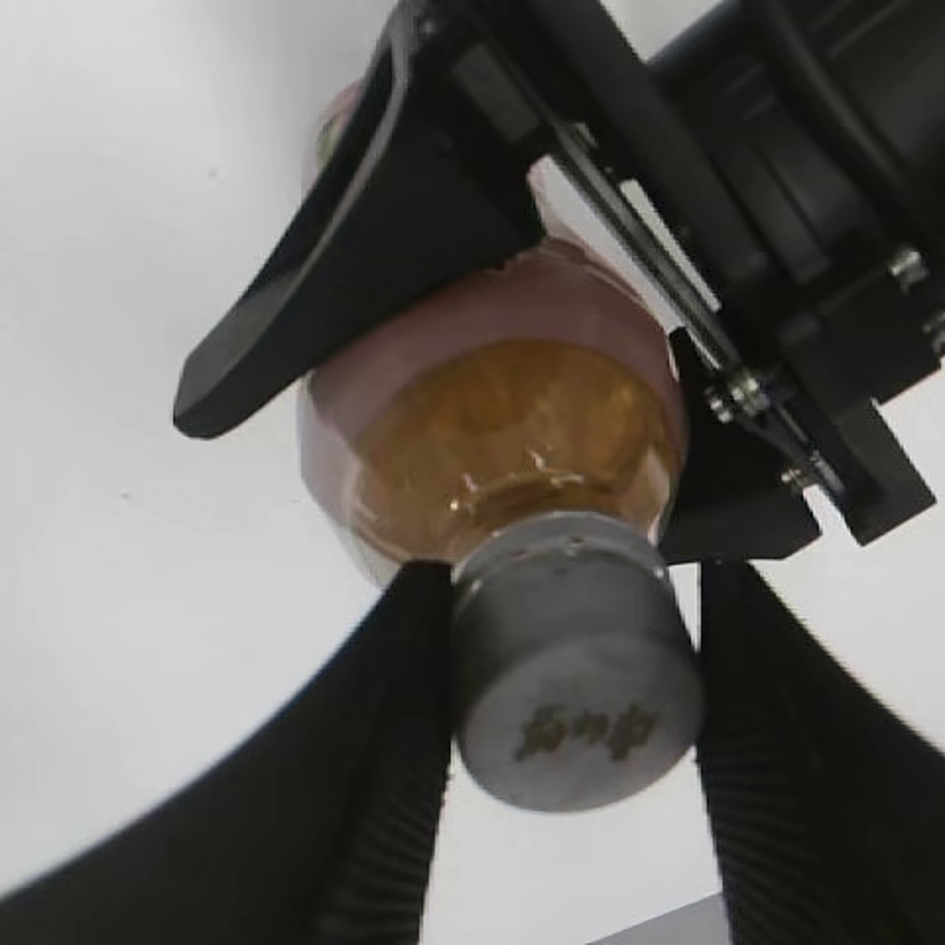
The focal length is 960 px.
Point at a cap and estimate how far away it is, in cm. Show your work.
Position in the image: (577, 678)
Endpoints: (568, 514), (585, 809)
Size in pixels = sqrt((585 - 568)**2 + (809 - 514)**2) = 295 px
True size ~ 3.4 cm
Depth = focal length * true size / size in pixels = 960 * 3.4 / 295 = 11.1 cm
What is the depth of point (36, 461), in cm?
29.7
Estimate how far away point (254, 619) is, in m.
0.345
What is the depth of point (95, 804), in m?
0.364
